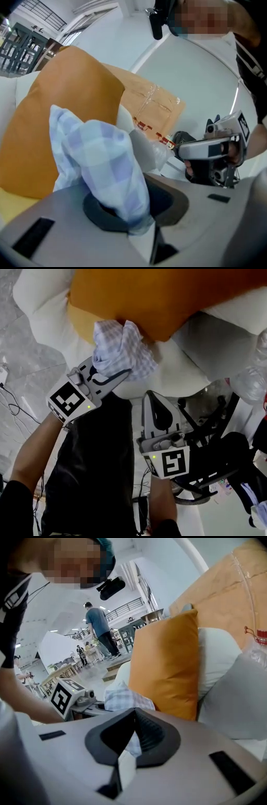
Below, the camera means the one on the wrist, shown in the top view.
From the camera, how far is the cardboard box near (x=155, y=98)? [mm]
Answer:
876 millimeters
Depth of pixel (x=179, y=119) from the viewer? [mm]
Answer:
1055 millimeters
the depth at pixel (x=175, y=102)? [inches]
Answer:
33.1 inches
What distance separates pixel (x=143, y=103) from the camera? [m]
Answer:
0.902 meters
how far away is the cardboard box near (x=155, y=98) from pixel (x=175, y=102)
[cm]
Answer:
25.5 centimeters
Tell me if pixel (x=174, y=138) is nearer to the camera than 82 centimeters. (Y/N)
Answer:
N
